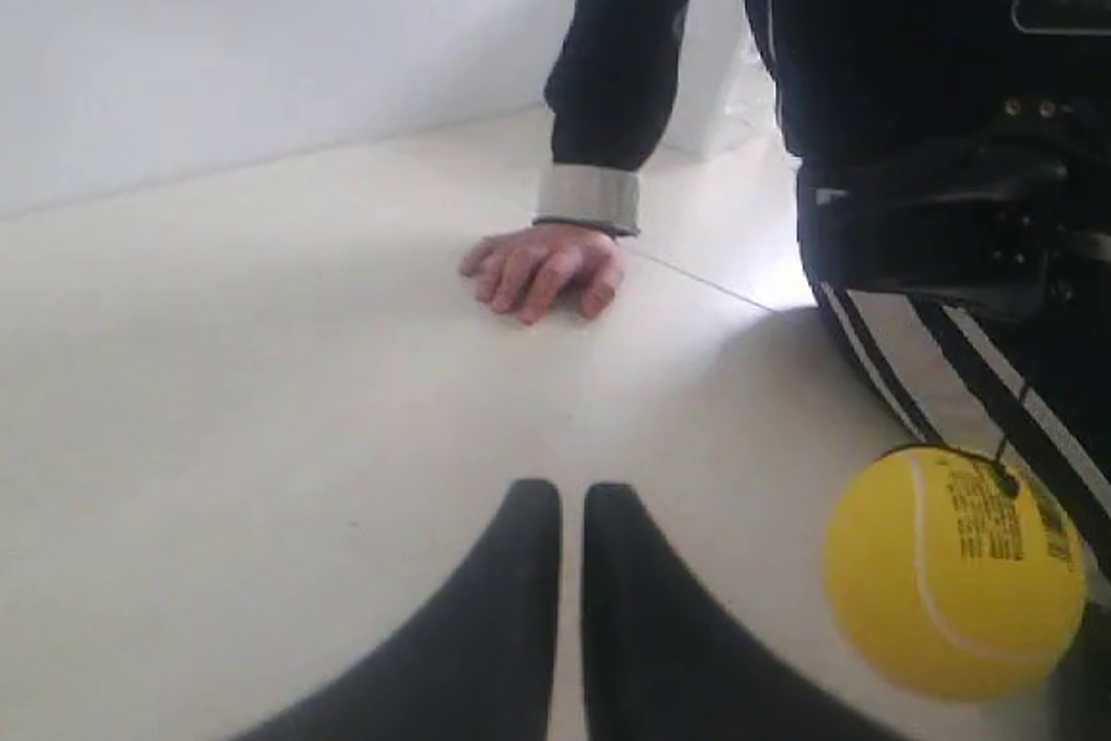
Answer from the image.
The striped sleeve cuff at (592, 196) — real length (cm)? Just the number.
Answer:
8.5
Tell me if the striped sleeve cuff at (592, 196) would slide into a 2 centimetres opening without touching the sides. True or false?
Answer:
False
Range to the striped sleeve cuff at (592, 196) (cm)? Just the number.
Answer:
79.5
